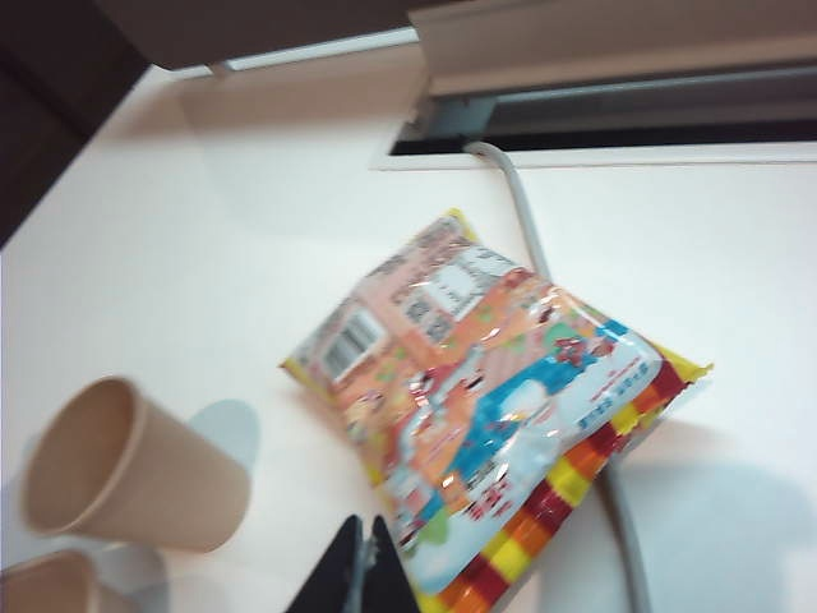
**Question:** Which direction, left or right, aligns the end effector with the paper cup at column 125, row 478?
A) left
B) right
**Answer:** A

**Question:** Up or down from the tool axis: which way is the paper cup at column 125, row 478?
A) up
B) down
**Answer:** B

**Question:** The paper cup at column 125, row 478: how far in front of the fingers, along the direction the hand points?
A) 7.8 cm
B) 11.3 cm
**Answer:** B

